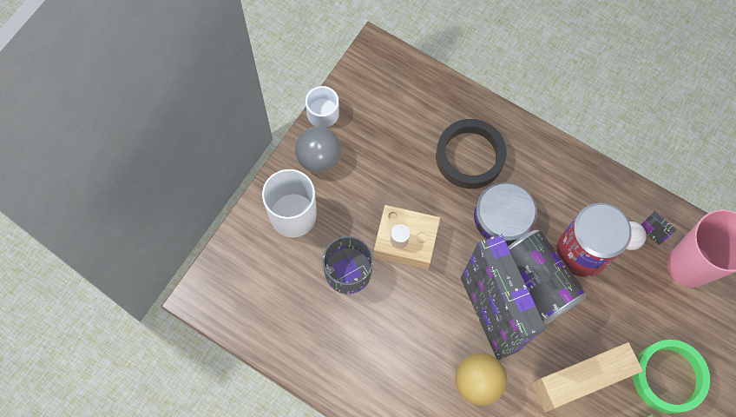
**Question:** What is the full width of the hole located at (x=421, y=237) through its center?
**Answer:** 16 mm

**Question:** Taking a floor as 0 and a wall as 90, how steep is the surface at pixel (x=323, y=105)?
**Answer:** 0°

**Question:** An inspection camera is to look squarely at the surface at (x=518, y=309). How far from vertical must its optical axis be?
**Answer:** 0°

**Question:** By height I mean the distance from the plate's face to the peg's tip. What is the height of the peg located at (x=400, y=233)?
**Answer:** 32 mm

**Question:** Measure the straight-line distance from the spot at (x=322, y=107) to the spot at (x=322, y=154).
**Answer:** 113 mm

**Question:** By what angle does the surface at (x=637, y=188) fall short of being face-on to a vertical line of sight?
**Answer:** 0°

